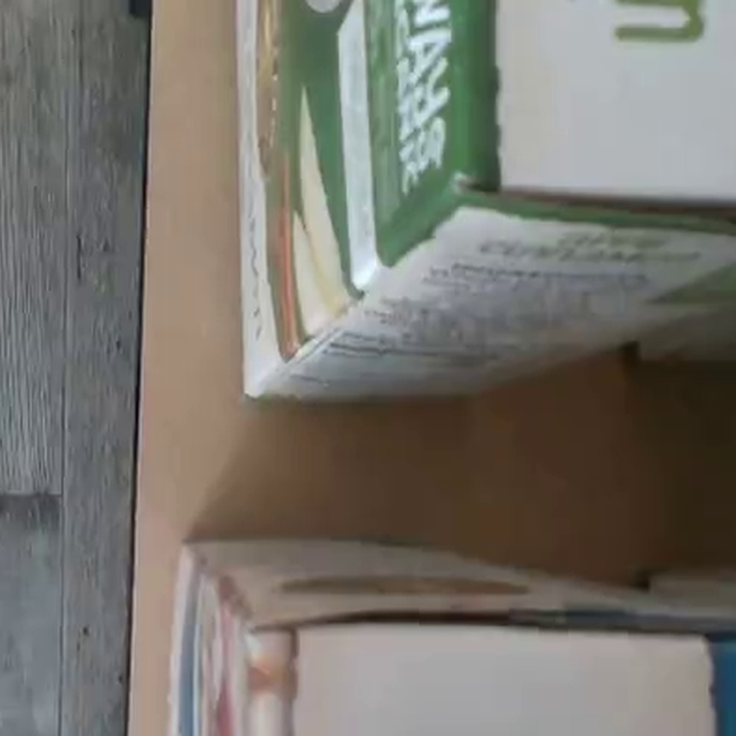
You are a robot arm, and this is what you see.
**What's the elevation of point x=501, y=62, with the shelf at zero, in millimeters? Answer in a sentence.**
It's 205 mm up.

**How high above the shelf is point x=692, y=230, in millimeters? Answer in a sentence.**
It's 198 mm up.

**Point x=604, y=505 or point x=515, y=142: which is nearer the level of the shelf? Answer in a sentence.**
It's point x=604, y=505.

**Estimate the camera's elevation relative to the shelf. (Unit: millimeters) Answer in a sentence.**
The camera is at 315 mm.

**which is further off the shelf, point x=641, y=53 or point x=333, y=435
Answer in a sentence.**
Point x=641, y=53 is higher.

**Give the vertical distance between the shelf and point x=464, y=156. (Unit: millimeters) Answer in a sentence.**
It's 203 mm up.

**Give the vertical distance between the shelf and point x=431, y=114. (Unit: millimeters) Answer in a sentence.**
Its height is 198 mm.

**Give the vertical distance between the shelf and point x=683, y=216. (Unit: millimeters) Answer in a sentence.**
Its height is 201 mm.

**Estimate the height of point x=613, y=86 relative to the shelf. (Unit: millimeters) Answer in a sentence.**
Its height is 204 mm.

